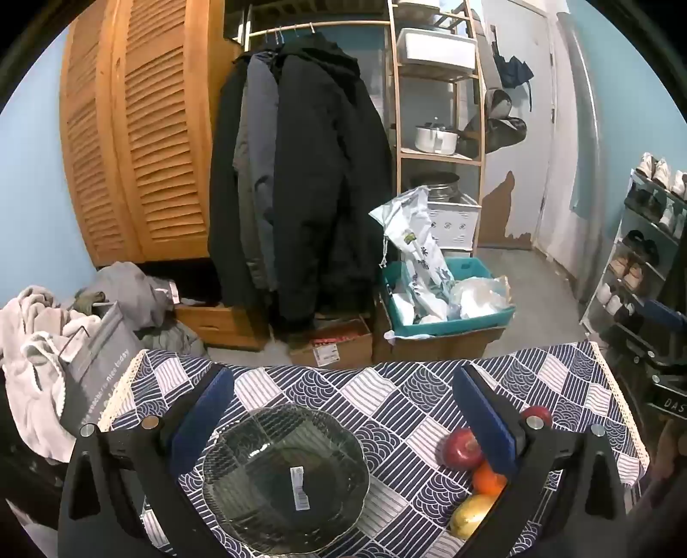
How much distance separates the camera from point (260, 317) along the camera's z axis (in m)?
0.943

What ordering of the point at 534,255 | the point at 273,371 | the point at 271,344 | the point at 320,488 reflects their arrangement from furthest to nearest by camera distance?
the point at 534,255 > the point at 271,344 > the point at 273,371 > the point at 320,488

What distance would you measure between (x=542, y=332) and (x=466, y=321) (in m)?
0.794

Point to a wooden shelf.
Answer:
[441,156]

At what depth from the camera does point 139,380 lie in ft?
1.403

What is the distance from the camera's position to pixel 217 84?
0.476 meters

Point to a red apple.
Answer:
(462, 449)

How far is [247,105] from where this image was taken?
0.484 m

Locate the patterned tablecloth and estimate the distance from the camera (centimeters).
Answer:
(387, 395), 42.0 centimeters

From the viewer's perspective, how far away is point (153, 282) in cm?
82.1

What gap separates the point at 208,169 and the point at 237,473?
27.32 inches

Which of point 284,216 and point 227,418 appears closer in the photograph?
point 227,418

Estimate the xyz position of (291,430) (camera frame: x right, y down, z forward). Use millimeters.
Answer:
(-84, 235, 390)

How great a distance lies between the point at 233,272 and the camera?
66.6cm

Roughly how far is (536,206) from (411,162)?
1.274 metres

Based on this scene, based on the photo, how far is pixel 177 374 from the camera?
454mm

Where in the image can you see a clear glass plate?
(286, 477)

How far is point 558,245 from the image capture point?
1400 mm

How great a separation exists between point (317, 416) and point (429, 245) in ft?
1.844

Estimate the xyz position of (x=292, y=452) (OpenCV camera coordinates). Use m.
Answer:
(-0.079, 0.261, 0.359)

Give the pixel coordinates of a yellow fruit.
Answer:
(470, 515)

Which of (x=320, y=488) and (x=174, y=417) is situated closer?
(x=174, y=417)
